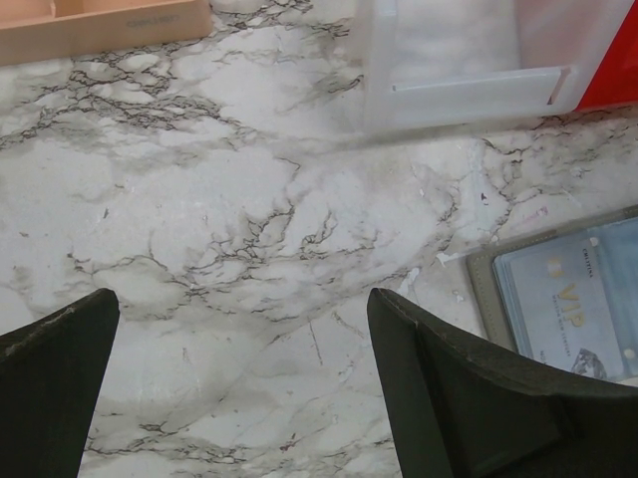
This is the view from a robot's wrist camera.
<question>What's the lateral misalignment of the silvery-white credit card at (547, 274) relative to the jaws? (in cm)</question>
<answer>right 17.9 centimetres</answer>
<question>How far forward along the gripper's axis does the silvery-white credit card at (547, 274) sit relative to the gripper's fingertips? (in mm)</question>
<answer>70 millimetres</answer>
